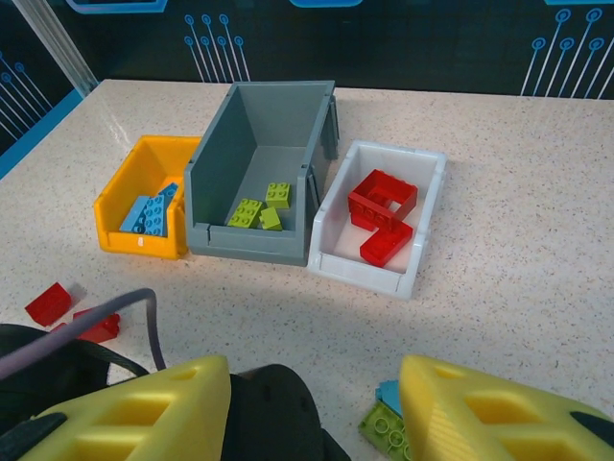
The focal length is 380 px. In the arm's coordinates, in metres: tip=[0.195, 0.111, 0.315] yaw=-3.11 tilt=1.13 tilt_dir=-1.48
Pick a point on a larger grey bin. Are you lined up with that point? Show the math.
Larger grey bin: pixel (249, 245)
Where the gripper would land if lowered vertically: below the image
Offset right in the image ≈ -0.108 m
Offset up in the image ≈ 0.240 m
Image right, in the arm's axes = (cos(yaw), sin(yaw)) = (cos(-3.11), sin(-3.11)) = (-1.000, -0.032)
Image up, in the arm's axes = (-sin(yaw), cos(yaw)) = (0.032, -1.000)
Move = offset right × image right + offset up × image up = -0.108 × (-1.000, -0.032) + 0.240 × (0.032, -1.000) = (0.116, -0.237) m
Target = tip + move = (0.195, 0.111) + (0.116, -0.237) = (0.311, -0.126) m
Length of the move = √(0.116² + (-0.237)²) = 0.264 m
Lined up (within 0.02 m)? 0.264 ≥ 0.02, so no
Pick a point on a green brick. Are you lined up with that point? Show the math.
Green brick: pixel (386, 423)
Where the gripper would land if lowered vertically: below the image
Offset right in the image ≈ 0.029 m
Offset up in the image ≈ 0.047 m
Image right, in the arm's axes = (cos(yaw), sin(yaw)) = (cos(-3.11), sin(-3.11)) = (-1.000, -0.032)
Image up, in the arm's axes = (-sin(yaw), cos(yaw)) = (0.032, -1.000)
Move = offset right × image right + offset up × image up = 0.029 × (-1.000, -0.032) + 0.047 × (0.032, -1.000) = (-0.027, -0.048) m
Target = tip + move = (0.195, 0.111) + (-0.027, -0.048) = (0.168, 0.063) m
Length of the move = √((-0.027)² + (-0.048)²) = 0.055 m
Lined up (within 0.02 m)? 0.055 ≥ 0.02, so no
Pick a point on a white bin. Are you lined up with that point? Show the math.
White bin: pixel (361, 274)
Where the gripper would land if lowered vertically: below the image
Offset right in the image ≈ 0.019 m
Offset up in the image ≈ 0.193 m
Image right, in the arm's axes = (cos(yaw), sin(yaw)) = (cos(-3.11), sin(-3.11)) = (-1.000, -0.032)
Image up, in the arm's axes = (-sin(yaw), cos(yaw)) = (0.032, -1.000)
Move = offset right × image right + offset up × image up = 0.019 × (-1.000, -0.032) + 0.193 × (0.032, -1.000) = (-0.013, -0.194) m
Target = tip + move = (0.195, 0.111) + (-0.013, -0.194) = (0.182, -0.083) m
Length of the move = √((-0.013)² + (-0.194)²) = 0.194 m
Lined up (within 0.02 m)? 0.194 ≥ 0.02, so no
